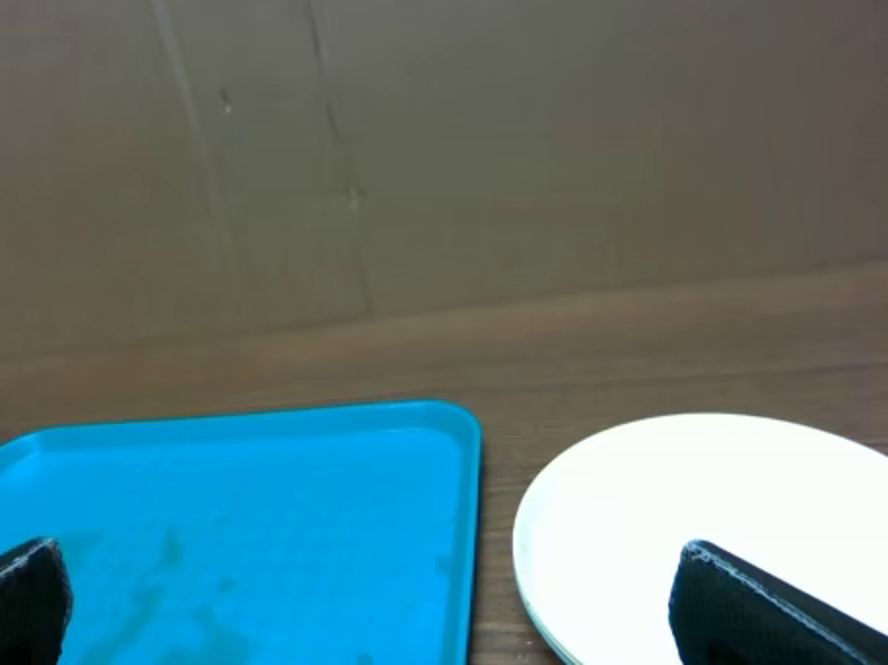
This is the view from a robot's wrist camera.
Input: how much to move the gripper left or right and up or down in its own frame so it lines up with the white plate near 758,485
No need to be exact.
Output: The alignment correction needed for the white plate near 758,485 in the tool frame is 20cm to the right and 13cm down.
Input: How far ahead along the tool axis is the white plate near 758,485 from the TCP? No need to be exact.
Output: The white plate near 758,485: 20cm.
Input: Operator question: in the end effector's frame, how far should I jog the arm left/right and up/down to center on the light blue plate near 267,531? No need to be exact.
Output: The gripper should go 6cm to the left and 19cm down.
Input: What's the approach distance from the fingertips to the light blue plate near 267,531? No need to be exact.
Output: Around 23cm forward.
